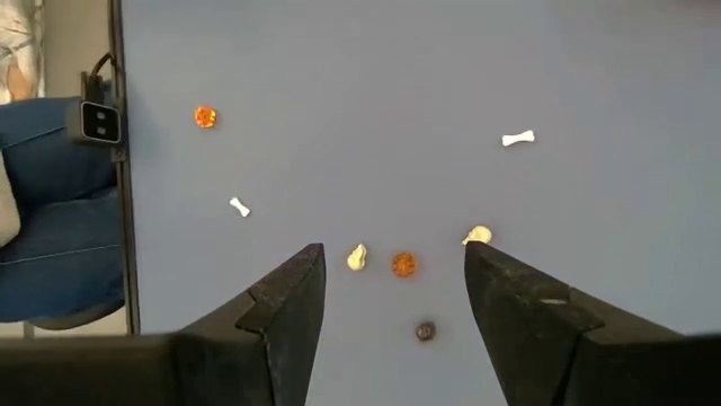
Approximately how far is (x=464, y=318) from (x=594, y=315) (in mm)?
274

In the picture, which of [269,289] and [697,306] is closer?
[269,289]

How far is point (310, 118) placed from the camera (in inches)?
14.57

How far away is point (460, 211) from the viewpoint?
322 mm

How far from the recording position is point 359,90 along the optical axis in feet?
1.161

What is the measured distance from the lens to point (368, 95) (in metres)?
0.351

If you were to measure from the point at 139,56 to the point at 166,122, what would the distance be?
96 mm

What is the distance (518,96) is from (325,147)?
7.16 inches

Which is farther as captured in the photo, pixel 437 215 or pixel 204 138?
pixel 204 138

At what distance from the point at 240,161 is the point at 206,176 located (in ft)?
0.155

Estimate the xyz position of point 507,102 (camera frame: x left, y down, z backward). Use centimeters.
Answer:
(-12.7, -8.3, -31.1)

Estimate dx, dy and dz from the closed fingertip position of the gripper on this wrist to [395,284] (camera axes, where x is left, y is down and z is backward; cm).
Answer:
(-2.4, 6.1, -22.9)

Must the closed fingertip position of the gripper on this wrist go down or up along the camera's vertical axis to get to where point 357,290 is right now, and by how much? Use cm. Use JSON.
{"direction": "down", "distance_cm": 6.9}

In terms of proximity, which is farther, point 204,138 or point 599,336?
point 204,138

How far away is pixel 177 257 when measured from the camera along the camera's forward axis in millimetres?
419

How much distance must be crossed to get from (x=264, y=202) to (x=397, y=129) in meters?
0.158

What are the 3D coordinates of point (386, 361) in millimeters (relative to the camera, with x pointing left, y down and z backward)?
(-26, 151, -339)

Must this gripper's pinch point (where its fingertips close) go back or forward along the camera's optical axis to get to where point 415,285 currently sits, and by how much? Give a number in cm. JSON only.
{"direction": "forward", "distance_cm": 22.3}

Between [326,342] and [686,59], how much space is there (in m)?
0.381

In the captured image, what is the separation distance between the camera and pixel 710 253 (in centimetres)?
26.4

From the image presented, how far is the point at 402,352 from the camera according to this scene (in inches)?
13.19

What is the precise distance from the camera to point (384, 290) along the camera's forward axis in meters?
0.342

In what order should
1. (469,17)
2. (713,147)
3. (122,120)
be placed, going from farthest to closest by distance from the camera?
(122,120), (469,17), (713,147)

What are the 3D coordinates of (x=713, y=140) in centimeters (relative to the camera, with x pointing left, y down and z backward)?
(-26.0, -4.3, -26.5)

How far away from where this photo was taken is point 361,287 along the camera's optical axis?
0.349m

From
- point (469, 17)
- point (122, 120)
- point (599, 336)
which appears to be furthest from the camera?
point (122, 120)

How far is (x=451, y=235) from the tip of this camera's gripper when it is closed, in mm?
226
